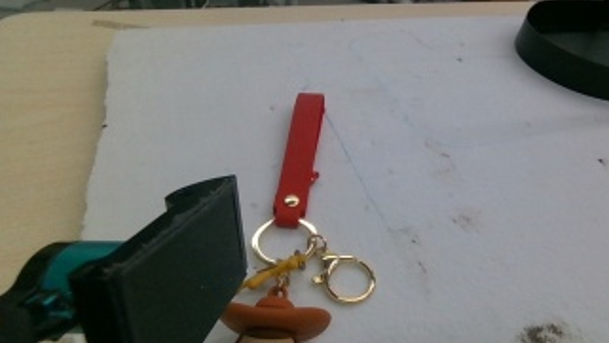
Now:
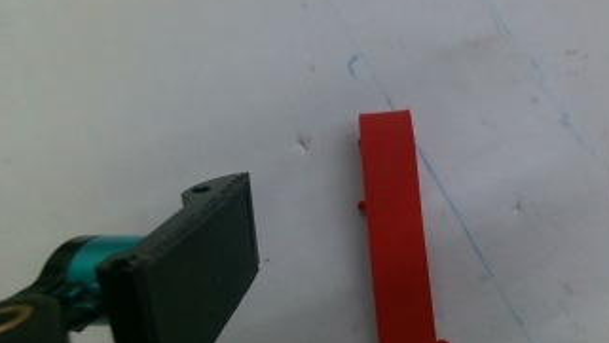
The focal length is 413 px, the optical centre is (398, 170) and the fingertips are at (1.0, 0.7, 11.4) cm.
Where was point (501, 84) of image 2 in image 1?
[376, 103]
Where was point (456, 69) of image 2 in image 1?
[355, 96]
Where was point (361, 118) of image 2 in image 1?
[299, 94]
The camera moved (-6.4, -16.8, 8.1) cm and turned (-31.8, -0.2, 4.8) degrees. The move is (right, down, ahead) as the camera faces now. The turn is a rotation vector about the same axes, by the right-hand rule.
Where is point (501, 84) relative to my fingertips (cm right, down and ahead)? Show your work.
Match in image 1: (376, 103)
Lens distortion: small
Without the rotation = (376, 103) rotated by (31.8, 0.2, -4.8) degrees = (352, -186)
Disparity in y = -186 - 84 = -270 px
Pixels from centre = -186 - 170 = -356 px
Depth = (focal length * move down - pixels from centre * move ahead) / disparity = (413 * (-16.8) - (-356) * 8.1) / (-270) = (-6938.4 - (-2883.6)) / (-270) = -4054.8 / (-270) = 15.0 cm
Right of the camera = (x - centre x) * depth / focal length = (501 - 398) * 15.0 / 413 = 3.7 cm
Down from the camera = (y - centre y) * depth / focal length = (84 - 170) * 15.0 / 413 = -3.1 cm
From the fingertips = (right, down, depth) - fingertips = (3.7, -3.1, 15.0) - (1.0, 0.7, 11.4) = (2.7, -3.8, 3.6) cm
Between the fingers? no
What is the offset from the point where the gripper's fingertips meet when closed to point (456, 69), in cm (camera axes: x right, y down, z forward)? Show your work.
Match in image 1: (355, 96)
Lens distortion: small
Without the rotation = (355, 96) rotated by (31.8, 0.2, -4.8) degrees = (323, -195)
Disparity in y = -195 - 69 = -264 px
Pixels from centre = -195 - 170 = -365 px
Depth = (focal length * move down - pixels from centre * move ahead) / disparity = (413 * (-16.8) - (-365) * 8.1) / (-264) = (-6938.4 - (-2956.5)) / (-264) = -3981.9 / (-264) = 15.1 cm
Right of the camera = (x - centre x) * depth / focal length = (456 - 398) * 15.1 / 413 = 2.1 cm
Down from the camera = (y - centre y) * depth / focal length = (69 - 170) * 15.1 / 413 = -3.7 cm
From the fingertips = (right, down, depth) - fingertips = (2.1, -3.7, 15.1) - (1.0, 0.7, 11.4) = (1.1, -4.4, 3.7) cm
Between the fingers? no
